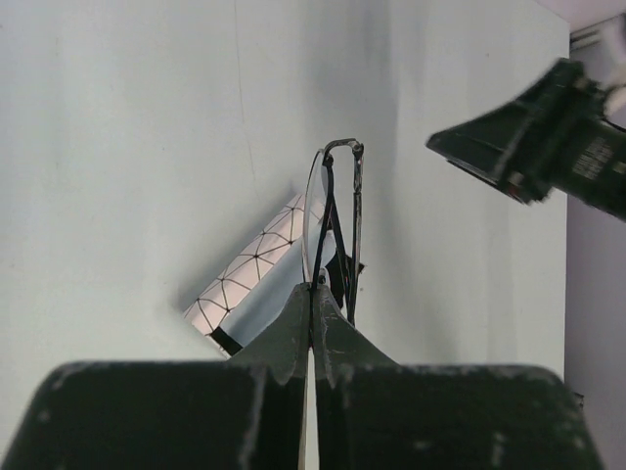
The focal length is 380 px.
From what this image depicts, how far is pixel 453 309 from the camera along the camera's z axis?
0.539 metres

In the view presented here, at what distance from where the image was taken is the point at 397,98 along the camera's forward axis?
0.464 metres

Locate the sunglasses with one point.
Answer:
(357, 225)

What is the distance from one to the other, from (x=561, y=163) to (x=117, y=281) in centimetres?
35.9

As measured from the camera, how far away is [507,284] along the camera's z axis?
61.7cm

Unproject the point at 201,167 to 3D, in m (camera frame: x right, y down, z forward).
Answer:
(-0.100, -0.061, 0.334)

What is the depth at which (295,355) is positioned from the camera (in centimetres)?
7.9

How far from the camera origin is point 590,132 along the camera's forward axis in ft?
0.929

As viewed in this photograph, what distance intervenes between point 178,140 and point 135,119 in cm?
3.6

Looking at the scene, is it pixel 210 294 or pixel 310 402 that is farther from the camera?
pixel 210 294

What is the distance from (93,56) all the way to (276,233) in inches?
7.85

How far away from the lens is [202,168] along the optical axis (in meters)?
0.334

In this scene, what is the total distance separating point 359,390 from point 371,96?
0.448 metres

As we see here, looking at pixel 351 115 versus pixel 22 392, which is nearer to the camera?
pixel 22 392

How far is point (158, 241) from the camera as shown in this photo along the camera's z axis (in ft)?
1.034

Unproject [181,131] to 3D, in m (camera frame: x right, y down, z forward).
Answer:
(-0.114, -0.090, 0.323)

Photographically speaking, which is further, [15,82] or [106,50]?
[106,50]

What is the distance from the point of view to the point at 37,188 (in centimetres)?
26.8
